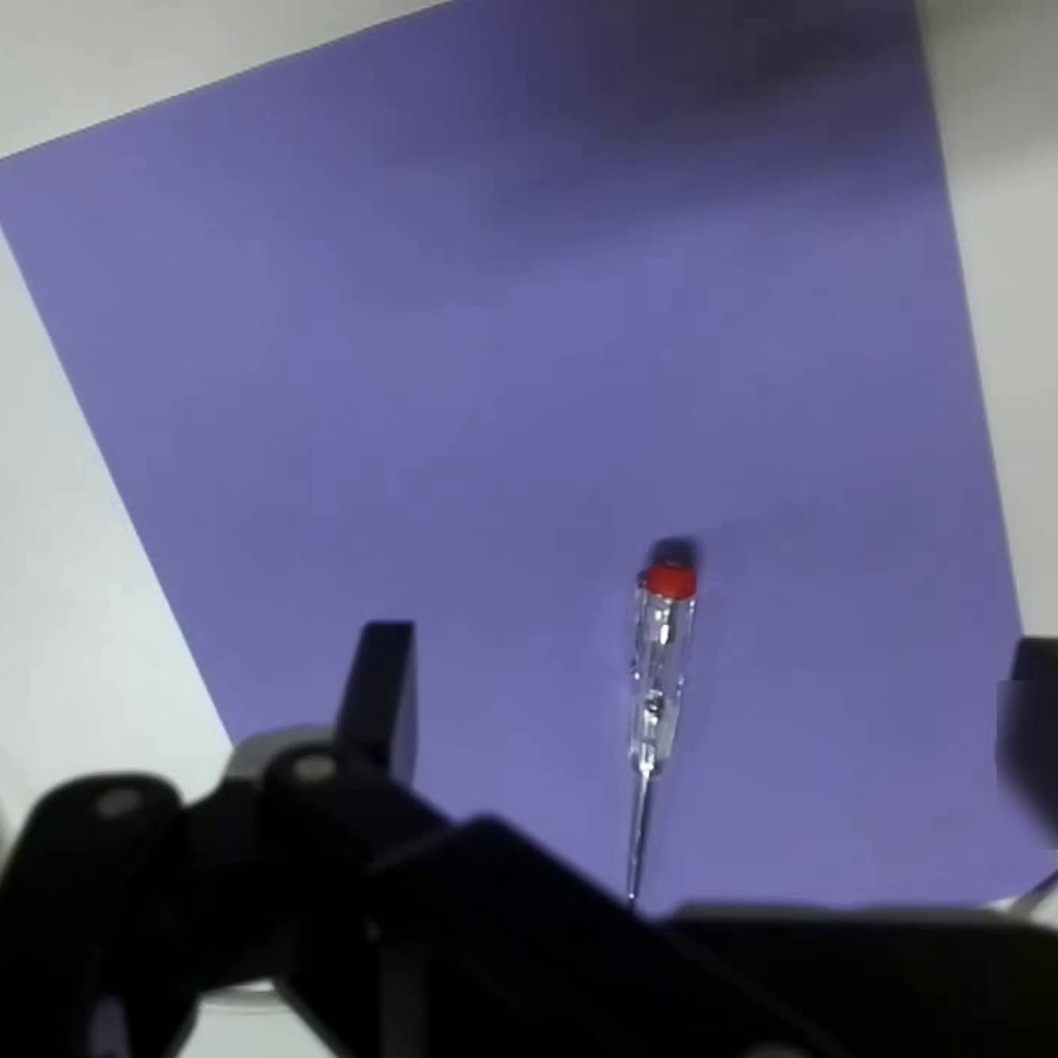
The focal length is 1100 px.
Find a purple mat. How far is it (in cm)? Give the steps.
Position in the image: (507, 376)
Endpoints: (143, 547), (982, 407)
Size in the image = √((982 − 143)² + (547 − 407)²) = 851 px
True size ≈ 26.2 cm
Depth = focal length × true size / size in the image = 1100 × 26.2 / 851 = 33.9 cm
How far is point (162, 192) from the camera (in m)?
0.312
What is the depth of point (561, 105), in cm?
30.2
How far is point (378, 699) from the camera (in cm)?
13.3
